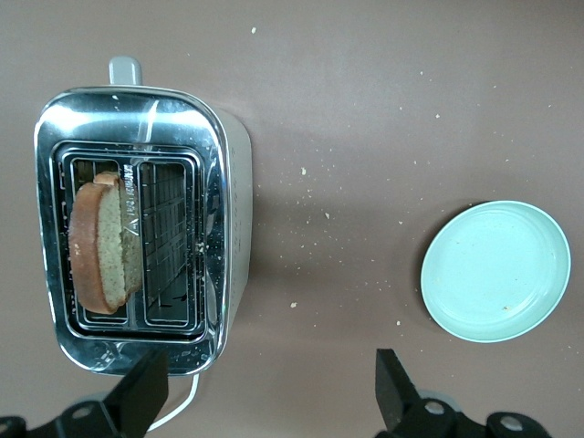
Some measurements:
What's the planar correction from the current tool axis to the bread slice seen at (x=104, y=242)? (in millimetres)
Left 126 mm, up 41 mm

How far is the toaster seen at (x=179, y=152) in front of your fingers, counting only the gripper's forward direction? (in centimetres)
12 cm

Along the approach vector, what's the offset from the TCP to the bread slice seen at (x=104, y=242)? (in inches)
4 in

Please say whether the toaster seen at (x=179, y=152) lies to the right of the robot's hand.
Nope

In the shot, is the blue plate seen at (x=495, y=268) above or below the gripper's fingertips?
Above

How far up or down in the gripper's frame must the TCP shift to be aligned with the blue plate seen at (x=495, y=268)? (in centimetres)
Down 3 cm

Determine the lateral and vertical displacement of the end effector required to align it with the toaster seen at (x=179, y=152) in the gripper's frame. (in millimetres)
Left 79 mm, up 106 mm

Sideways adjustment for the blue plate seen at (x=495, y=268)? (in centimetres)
Right 29 cm

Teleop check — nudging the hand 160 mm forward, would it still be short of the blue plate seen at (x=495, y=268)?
Yep

